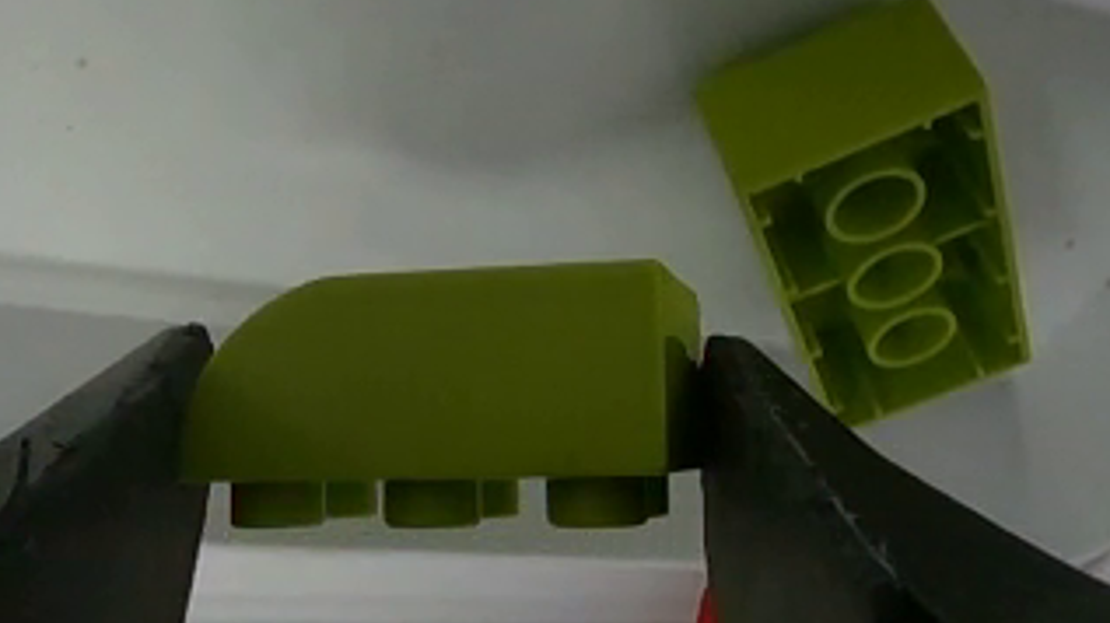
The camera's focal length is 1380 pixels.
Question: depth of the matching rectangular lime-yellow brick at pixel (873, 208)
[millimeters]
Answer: About 172 mm from the camera.

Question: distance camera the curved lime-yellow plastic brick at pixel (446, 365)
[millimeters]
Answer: Roughly 130 mm from the viewpoint.

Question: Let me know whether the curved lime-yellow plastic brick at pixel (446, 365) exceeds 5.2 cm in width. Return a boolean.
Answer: False

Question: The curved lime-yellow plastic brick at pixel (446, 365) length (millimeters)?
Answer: It measures roughly 48 mm.

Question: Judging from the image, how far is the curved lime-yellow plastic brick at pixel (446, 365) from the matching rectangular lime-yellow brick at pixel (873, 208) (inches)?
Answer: 2.7 in or so.

